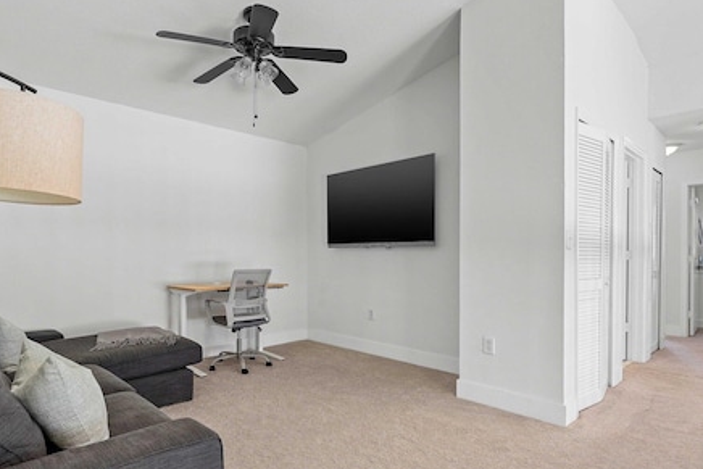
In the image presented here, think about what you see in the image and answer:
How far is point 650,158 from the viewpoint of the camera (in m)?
4.86

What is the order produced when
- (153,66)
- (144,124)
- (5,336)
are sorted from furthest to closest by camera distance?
(144,124), (153,66), (5,336)

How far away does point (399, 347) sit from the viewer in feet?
15.5

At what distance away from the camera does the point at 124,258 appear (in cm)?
407

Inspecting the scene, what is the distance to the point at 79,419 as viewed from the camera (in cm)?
141

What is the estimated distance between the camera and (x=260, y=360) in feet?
14.8

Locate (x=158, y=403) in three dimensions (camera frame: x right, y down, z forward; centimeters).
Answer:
(-141, 124, 315)

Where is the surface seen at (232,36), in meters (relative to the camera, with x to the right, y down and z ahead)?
(-0.89, -1.46, 3.29)

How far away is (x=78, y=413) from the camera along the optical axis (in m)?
1.41

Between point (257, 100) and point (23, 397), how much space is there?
354 cm

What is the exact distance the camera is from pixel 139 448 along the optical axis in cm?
132

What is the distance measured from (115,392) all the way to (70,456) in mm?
1045

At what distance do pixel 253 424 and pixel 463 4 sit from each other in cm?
339

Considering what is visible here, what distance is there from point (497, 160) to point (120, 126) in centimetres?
330

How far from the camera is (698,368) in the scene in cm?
451

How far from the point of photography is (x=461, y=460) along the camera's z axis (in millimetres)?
2480

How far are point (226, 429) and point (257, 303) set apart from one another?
1.61m

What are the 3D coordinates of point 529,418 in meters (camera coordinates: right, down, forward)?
(1.16, 1.22, 3.11)

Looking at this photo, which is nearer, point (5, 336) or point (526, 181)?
point (5, 336)

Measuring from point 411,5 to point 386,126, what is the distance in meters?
1.58

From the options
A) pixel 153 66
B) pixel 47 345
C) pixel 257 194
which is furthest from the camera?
pixel 257 194

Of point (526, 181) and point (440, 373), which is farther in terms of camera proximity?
point (440, 373)
